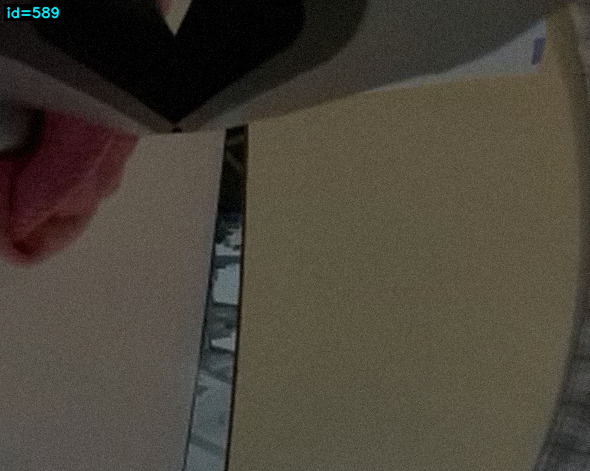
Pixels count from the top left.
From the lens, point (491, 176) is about 59.8 cm away.
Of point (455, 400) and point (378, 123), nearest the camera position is point (455, 400).
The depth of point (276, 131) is 77.5 cm.
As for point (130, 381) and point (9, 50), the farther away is point (130, 381).
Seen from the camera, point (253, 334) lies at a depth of 75.9 cm.
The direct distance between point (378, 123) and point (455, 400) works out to 54.7 cm.
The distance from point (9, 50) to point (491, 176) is 68.6 cm.
